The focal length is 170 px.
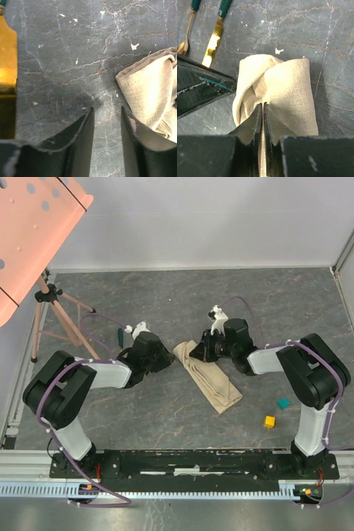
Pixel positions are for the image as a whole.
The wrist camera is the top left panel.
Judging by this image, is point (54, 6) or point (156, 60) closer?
point (54, 6)

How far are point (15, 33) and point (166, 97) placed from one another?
140 millimetres

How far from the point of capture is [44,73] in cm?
13.0

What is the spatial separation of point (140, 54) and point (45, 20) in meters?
0.097

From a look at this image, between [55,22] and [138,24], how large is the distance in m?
0.083

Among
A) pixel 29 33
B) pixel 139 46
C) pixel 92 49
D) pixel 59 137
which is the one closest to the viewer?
pixel 59 137

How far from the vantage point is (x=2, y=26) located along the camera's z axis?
0.361 feet

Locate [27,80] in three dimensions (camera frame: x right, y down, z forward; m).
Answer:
(-0.043, -0.005, 0.126)

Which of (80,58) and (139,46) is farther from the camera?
(139,46)

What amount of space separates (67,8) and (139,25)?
0.075 metres

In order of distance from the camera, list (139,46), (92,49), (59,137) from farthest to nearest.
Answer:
(139,46) > (92,49) > (59,137)

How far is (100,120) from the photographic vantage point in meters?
0.160

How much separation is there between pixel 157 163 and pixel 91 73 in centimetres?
11.1

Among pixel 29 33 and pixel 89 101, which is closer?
pixel 29 33

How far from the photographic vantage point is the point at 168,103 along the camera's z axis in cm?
16.1

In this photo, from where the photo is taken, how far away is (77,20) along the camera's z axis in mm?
134

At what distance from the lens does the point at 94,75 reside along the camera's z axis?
0.149 m

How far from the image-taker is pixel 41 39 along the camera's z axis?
0.410 ft

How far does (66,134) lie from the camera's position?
0.292ft

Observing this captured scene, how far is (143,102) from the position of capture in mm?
154

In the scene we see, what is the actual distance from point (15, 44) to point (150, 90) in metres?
0.118

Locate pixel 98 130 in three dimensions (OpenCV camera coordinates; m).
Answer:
(0.010, 0.040, 0.161)

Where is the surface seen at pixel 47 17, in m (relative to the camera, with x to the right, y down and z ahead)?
(-0.029, -0.051, 0.124)
